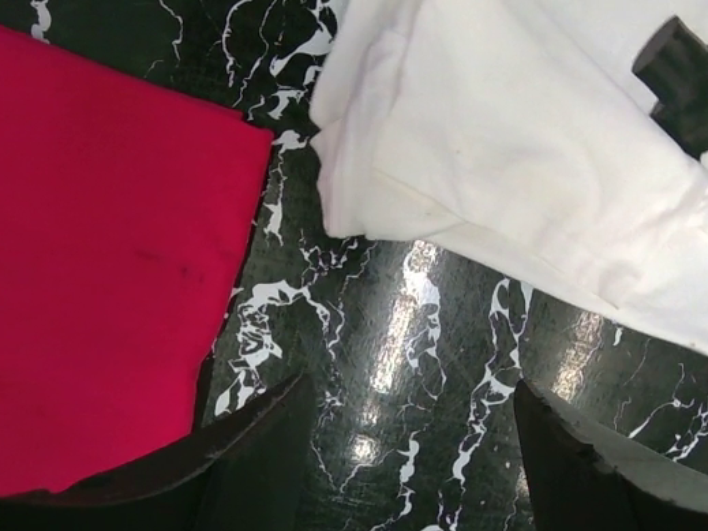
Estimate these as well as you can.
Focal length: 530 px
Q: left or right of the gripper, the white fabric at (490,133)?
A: Right, judging by the image.
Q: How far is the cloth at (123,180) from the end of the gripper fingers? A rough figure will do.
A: The cloth at (123,180) is 180 mm away.
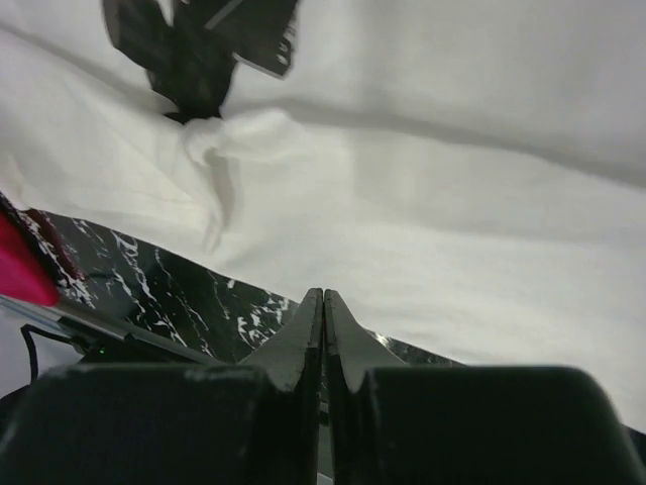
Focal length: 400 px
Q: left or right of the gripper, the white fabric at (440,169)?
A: Right, judging by the image.
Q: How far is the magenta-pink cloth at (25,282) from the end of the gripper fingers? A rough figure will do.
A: The magenta-pink cloth at (25,282) is 427 mm away.
